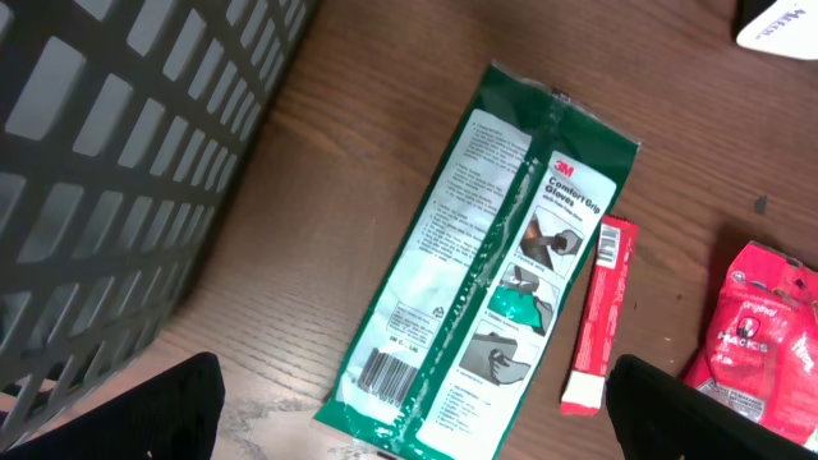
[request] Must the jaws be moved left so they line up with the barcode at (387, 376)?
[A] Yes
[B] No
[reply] [A]
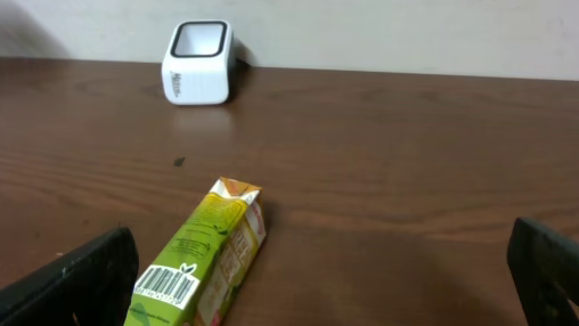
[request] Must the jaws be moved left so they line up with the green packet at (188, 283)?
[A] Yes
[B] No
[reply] [A]
